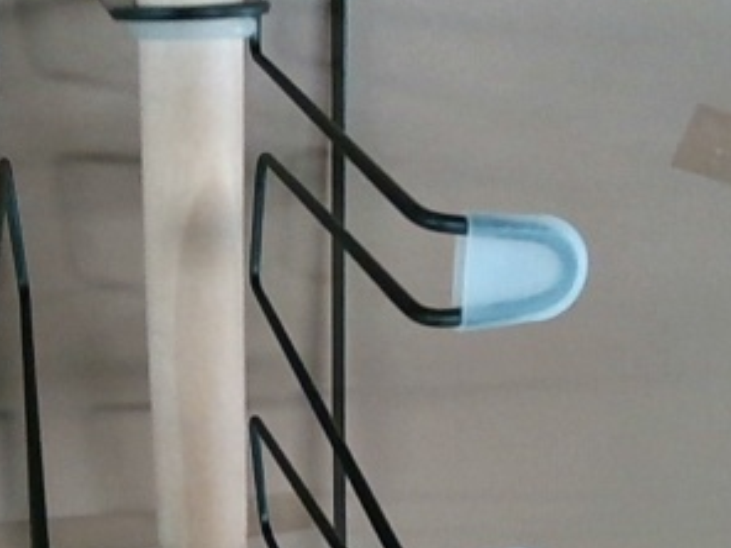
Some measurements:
How far is the spot at 727,127 from the spot at 124,161 (centimeters)?

21.1 cm

I need to know if the spot at 349,3 is closer than 20 cm to the camera.

no

From where the camera is, is the spot at 124,161 the more distant one compared to the spot at 329,354?

no

So how far is the spot at 349,3 from the spot at 104,35 (centimeters)?

7.6 cm

how much behind the spot at 104,35 is the spot at 529,154
I need it in centimeters.

5.4 cm

From this vantage point, how far off is the spot at 727,127 (centimeters)?

35.0 cm

